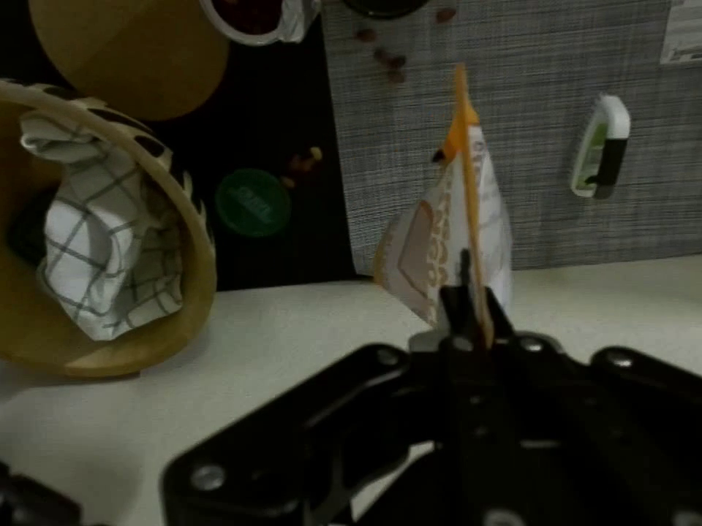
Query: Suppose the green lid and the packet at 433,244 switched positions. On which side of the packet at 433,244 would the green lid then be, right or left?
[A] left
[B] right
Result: B
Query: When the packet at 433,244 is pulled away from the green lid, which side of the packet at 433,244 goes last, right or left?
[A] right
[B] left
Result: B
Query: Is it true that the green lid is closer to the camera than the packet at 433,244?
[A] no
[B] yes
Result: A
